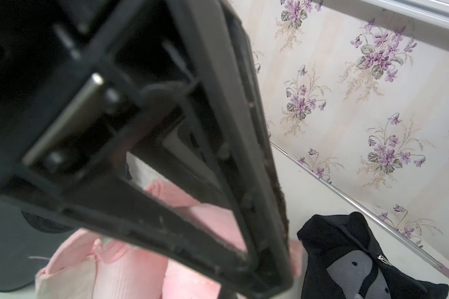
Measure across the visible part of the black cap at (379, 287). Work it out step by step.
Actual size ≈ 20.2 cm
Edge pixels: (303, 287), (448, 287)
Apparent size = 448 - 303 = 145 px
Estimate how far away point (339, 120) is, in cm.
58.5
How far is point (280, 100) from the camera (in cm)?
67.3
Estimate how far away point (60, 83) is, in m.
0.048
